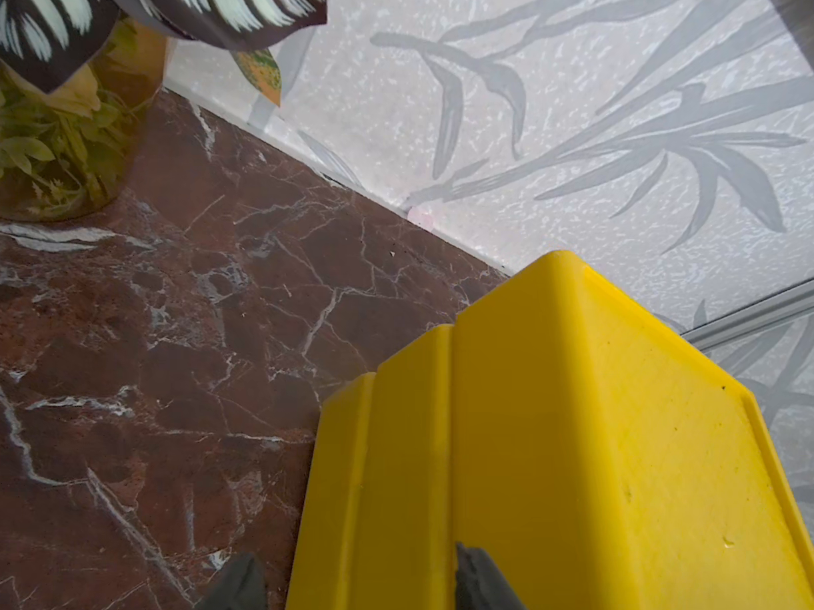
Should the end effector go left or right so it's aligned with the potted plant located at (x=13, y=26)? left
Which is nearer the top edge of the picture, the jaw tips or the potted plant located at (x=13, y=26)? the potted plant located at (x=13, y=26)
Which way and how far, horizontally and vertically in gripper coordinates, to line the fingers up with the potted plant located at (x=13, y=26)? left 10.3 cm / up 10.1 cm
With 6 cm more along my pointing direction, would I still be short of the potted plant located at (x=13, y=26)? yes
